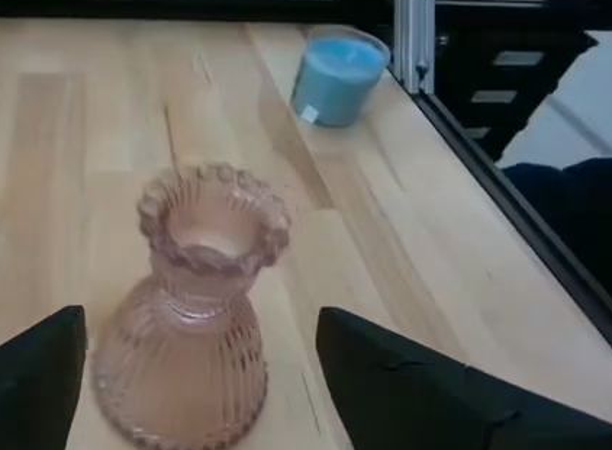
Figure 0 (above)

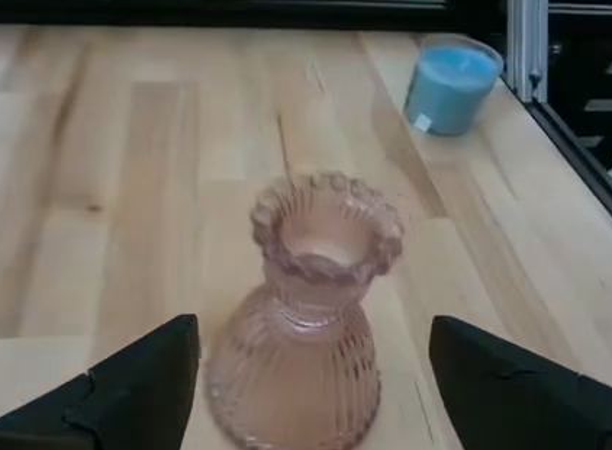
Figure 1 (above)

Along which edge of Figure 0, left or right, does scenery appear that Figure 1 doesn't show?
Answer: right
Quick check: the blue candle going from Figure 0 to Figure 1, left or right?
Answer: right
